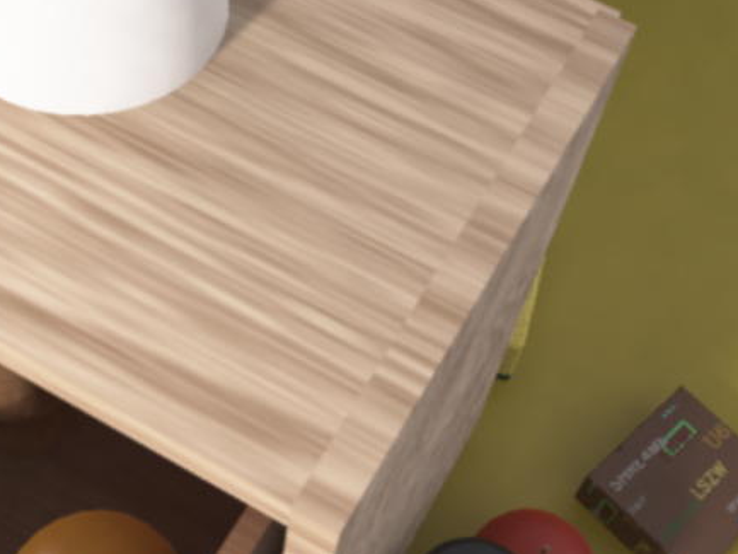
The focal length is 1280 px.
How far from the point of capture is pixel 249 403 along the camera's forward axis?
1.123 feet

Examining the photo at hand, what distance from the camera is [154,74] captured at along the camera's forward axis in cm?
38.2

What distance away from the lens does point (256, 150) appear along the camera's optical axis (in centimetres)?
38.6

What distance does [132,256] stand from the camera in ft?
1.188

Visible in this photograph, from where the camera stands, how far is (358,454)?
337 mm

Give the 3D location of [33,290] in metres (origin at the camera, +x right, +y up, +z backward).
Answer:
(-0.092, -0.004, -0.353)

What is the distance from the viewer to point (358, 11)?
0.420m

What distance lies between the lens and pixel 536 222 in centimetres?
42.8

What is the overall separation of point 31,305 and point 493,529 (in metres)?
0.321

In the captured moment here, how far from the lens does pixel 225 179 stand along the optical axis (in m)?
0.379

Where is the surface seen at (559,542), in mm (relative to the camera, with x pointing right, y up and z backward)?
(89, -124, -601)

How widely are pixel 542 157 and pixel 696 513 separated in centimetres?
31.7

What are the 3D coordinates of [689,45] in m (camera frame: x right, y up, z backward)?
(0.215, 0.155, -0.857)

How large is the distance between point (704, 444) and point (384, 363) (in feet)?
1.201

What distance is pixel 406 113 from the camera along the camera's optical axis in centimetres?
40.0
